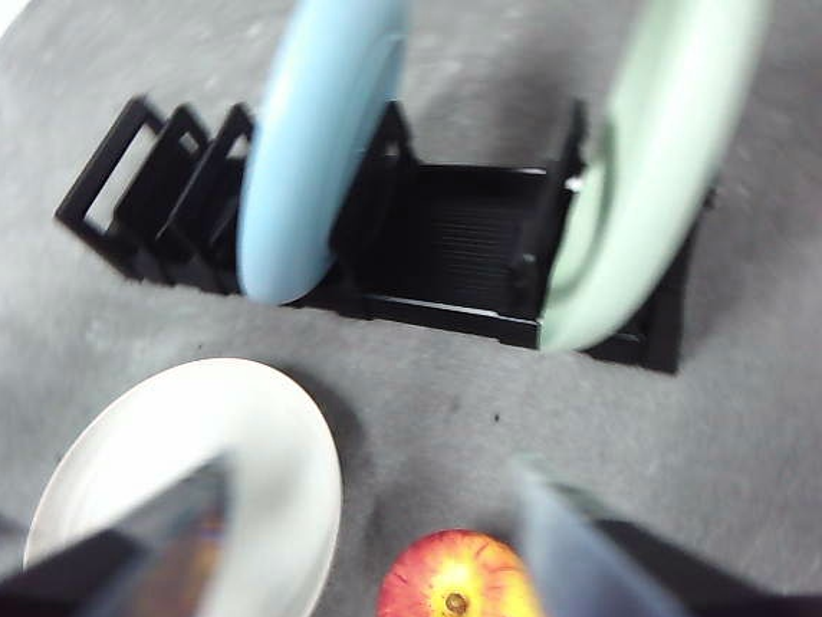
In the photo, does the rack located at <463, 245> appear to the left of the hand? no
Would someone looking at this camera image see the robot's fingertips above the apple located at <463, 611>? yes
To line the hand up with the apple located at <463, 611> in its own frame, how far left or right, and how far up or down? right by 3.6 cm; down by 12.0 cm
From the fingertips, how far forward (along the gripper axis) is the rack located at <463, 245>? 28.8 cm
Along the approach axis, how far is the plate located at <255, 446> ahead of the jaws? 22.6 cm
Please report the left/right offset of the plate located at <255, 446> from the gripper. left by 7.1 cm
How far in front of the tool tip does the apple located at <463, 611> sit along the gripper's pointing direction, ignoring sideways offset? 8.7 cm
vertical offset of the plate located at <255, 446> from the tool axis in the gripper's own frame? down by 12.7 cm
